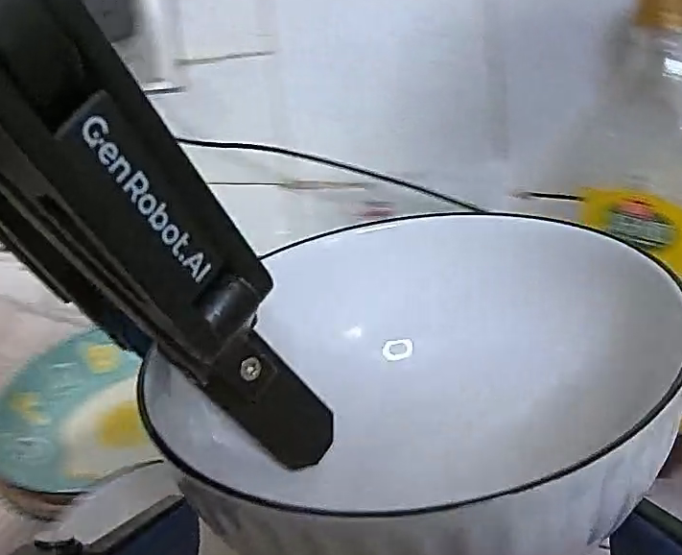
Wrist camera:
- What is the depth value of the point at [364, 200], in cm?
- About 45.3 centimeters.
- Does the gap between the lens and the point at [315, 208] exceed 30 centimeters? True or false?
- True.
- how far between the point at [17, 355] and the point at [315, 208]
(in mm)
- About 319 millimeters.
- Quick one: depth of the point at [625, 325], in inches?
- About 5.2 inches.
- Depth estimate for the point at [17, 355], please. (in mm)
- About 601 millimeters.
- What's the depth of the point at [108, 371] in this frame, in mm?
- About 497 millimeters.
